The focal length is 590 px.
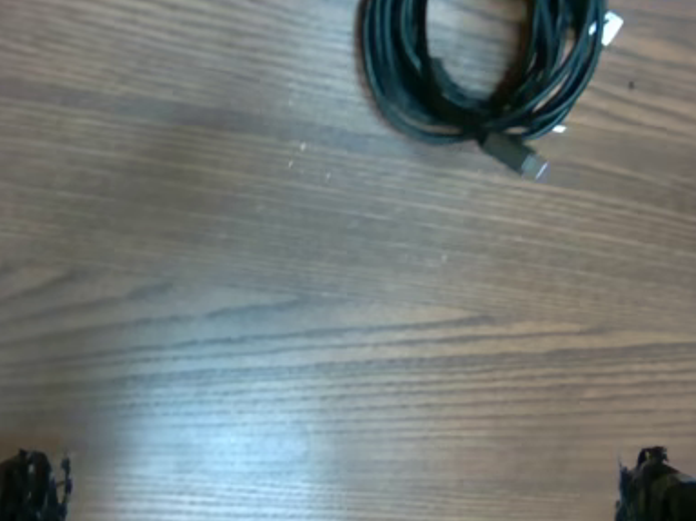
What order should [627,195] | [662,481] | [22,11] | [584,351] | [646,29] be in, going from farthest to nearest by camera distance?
[584,351]
[627,195]
[646,29]
[22,11]
[662,481]

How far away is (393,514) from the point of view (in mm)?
372

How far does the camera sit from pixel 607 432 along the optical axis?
1.228 ft

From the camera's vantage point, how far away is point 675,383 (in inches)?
14.57

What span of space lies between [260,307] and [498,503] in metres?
0.206

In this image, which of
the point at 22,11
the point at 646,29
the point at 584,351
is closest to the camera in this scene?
the point at 22,11

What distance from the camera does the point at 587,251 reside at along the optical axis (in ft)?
1.107

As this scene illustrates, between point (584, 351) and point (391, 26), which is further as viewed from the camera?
point (584, 351)

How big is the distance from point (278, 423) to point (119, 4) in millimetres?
234

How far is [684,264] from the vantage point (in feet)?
1.138

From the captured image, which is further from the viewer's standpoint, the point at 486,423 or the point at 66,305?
the point at 486,423

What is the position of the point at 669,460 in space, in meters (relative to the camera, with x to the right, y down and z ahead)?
(0.215, 0.133, 0.387)

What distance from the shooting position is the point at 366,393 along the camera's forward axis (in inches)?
13.61

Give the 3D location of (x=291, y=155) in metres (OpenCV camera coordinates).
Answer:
(-0.029, -0.053, 0.302)

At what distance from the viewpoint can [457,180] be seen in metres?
0.316

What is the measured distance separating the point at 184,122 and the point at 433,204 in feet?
0.440

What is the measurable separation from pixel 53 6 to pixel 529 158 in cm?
22.3

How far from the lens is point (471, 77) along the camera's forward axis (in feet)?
0.992

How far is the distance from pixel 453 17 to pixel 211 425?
0.256 m

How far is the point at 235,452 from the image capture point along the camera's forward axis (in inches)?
13.63

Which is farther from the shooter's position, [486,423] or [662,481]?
[486,423]

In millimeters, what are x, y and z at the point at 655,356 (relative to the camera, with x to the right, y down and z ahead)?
(190, 60, 363)

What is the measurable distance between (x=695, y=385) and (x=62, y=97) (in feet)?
1.316
